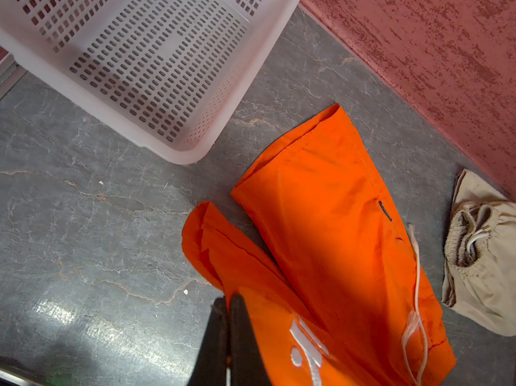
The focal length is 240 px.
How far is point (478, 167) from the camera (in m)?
0.608
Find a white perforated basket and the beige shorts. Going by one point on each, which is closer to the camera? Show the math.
White perforated basket: at (131, 51), depth ≈ 36.1 cm
Beige shorts: at (492, 257), depth ≈ 50.2 cm
Comparison: 36.1 < 50.2
Closer to the camera: white perforated basket
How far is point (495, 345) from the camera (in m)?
0.529
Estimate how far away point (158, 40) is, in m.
0.378
